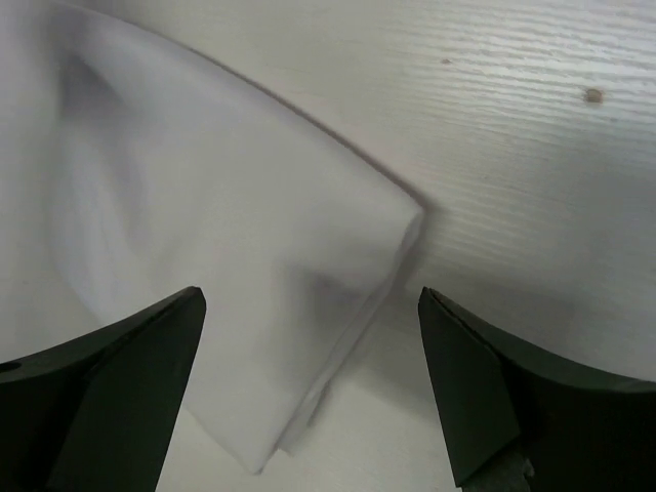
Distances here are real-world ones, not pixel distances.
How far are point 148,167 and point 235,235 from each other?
3.45 inches

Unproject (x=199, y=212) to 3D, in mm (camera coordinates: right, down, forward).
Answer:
(-83, -26, 259)

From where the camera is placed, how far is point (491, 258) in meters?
0.17

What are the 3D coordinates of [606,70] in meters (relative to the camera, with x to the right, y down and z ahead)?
(0.095, -0.063, 0.136)

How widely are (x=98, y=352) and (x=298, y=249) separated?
14.5 cm

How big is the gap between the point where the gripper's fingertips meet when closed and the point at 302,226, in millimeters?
76

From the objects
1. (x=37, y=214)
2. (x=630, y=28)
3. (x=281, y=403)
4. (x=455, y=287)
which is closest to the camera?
(x=630, y=28)

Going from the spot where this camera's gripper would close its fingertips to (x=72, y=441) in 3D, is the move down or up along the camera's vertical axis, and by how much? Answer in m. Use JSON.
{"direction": "down", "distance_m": 0.018}

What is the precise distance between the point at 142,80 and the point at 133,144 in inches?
1.83

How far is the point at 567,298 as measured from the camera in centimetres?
15.9

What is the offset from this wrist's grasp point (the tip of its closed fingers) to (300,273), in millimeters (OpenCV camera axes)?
(-9, -5, 78)

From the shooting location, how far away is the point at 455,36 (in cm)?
15.8

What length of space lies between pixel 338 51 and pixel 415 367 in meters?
0.16

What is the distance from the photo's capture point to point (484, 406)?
89mm

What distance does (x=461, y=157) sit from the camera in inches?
6.62

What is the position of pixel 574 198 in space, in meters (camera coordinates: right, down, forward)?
(0.093, -0.020, 0.150)

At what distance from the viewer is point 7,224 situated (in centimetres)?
43.2

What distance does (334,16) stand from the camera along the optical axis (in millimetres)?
182

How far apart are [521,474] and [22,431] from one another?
0.281ft

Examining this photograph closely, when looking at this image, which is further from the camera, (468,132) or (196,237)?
(196,237)

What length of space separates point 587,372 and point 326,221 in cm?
14.9

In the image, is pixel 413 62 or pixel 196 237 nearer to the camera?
pixel 413 62

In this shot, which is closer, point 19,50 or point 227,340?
point 227,340

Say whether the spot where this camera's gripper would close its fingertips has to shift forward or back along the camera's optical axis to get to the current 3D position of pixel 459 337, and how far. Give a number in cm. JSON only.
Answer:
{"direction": "back", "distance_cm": 4.4}

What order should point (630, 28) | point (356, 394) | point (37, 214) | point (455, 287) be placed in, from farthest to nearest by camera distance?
point (37, 214), point (356, 394), point (455, 287), point (630, 28)

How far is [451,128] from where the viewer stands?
0.17 meters

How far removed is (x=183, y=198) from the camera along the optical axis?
26.5cm
